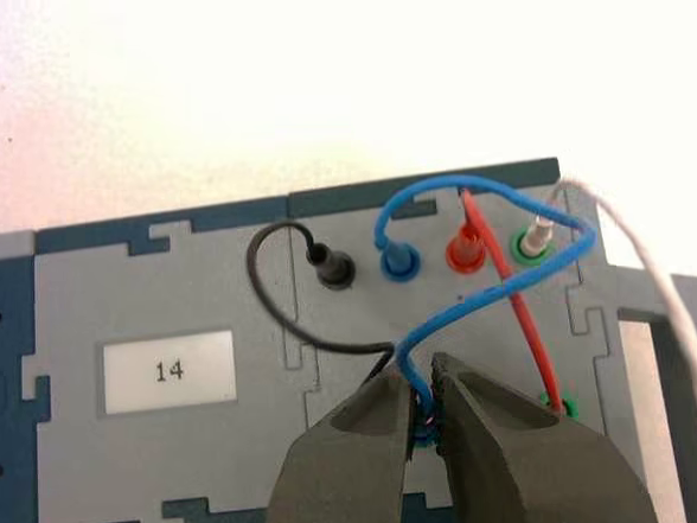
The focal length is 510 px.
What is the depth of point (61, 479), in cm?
17.8
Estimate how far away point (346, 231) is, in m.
0.184
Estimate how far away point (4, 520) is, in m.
0.177
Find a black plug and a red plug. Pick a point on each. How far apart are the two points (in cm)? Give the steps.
Black plug: pixel (330, 261), depth ~ 15.9 cm
Red plug: pixel (466, 248), depth ~ 17.4 cm
Gap in the image plane ~ 4.5 cm
Depth gap = 17.4 - 15.9 = 1.5 cm
Total distance = sqrt(gap in the image plane**2 + depth gap**2) = sqrt(4.5**2 + 1.5**2) = 4.7 cm
